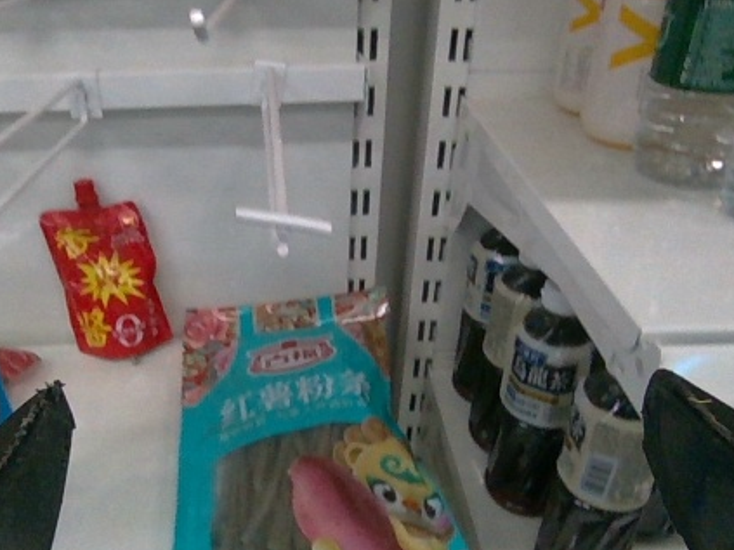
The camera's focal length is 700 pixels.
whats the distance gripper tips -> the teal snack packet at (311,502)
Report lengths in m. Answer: 0.383
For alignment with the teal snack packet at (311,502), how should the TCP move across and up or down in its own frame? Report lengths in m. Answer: right by 0.007, down by 0.297
